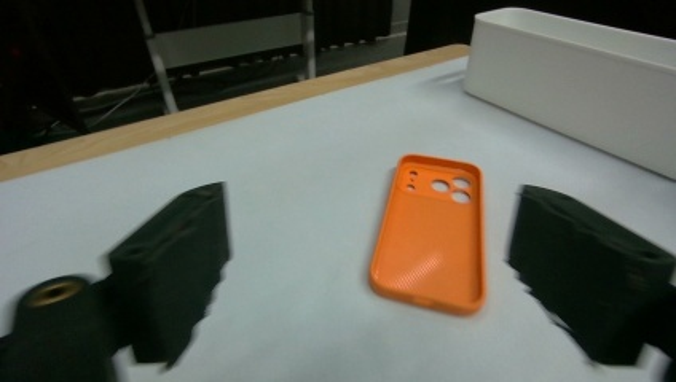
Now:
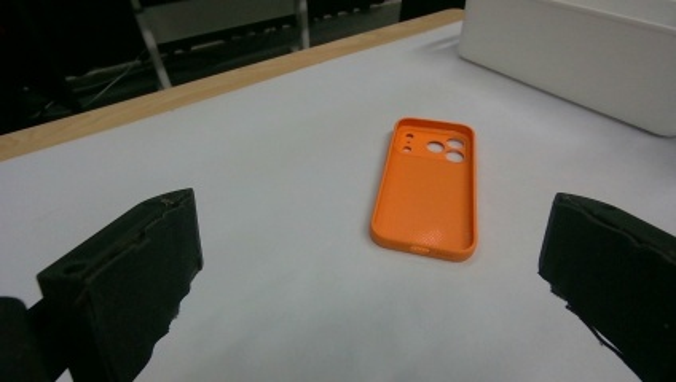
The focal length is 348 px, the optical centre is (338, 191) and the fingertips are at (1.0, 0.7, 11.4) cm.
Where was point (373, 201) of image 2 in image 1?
[374, 244]
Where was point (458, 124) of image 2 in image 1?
[464, 163]
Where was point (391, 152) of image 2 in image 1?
[394, 190]
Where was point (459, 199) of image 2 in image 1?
[466, 245]
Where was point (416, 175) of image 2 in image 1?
[420, 217]
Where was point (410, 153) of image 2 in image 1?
[414, 192]
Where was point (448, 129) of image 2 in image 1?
[454, 167]
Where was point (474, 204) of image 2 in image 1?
[481, 251]
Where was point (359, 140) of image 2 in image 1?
[361, 176]
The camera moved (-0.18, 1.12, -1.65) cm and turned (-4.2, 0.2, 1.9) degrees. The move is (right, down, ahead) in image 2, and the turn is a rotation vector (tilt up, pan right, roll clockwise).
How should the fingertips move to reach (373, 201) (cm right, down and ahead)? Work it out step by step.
Same point in image 1: (374, 244)
Lens distortion: small
Corrected for the turn = (374, 244) rotated by (4.2, -0.2, -1.9) degrees = (374, 217)
Parallax in y = 217 − 201 = 16 px
Pixels from centre = 217 − 191 = 26 px
Depth = (focal length × move down − pixels from centre × move ahead) ÷ parallax = (348 × 1.12 − 26 × (-1.65)) ÷ 16 = (389.76 − (-42.9)) ÷ 16 = 432.66 ÷ 16 = 27.0 cm
Right of the camera = (x − centre x) × depth ÷ focal length = (373 − 338) × 27.0 ÷ 348 = 2.7 cm
Down from the camera = (y − centre y) × depth ÷ focal length = (201 − 191) × 27.0 ÷ 348 = 0.8 cm
From the fingertips = (right, down, depth) − fingertips = (2.7, 0.8, 27.0) − (1.0, 0.7, 11.4) = (1.7, 0.1, 15.6) cm
Is that point where the fingertips would close? no
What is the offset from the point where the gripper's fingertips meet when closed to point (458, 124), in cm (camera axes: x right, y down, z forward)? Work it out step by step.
Same point in image 1: (464, 163)
Lens distortion: small
Corrected for the turn = (464, 163) rotated by (4.2, -0.2, -1.9) degrees = (462, 133)
Parallax in y = 133 − 124 = 9 px, too small to triangulate
Depth ≈ 33.1 cm
Right of the camera = (x − centre x) × depth ÷ focal length = (458 − 338) × 33.1 ÷ 348 = 11.4 cm
Down from the camera = (y − centre y) × depth ÷ focal length = (124 − 191) × 33.1 ÷ 348 = -6.4 cm
From the fingertips = (right, down, depth) − fingertips = (11.4, -6.4, 33.1) − (1.0, 0.7, 11.4) = (10.4, -7.1, 21.7) cm
Is that point where the fingertips would close? no
